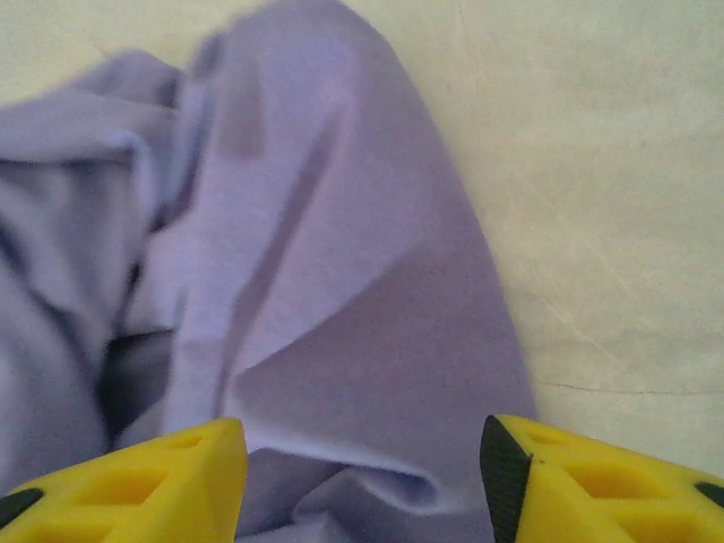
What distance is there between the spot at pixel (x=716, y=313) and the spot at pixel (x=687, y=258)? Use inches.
0.7
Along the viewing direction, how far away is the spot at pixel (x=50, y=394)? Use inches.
5.5
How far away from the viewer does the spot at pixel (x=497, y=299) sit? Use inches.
5.4
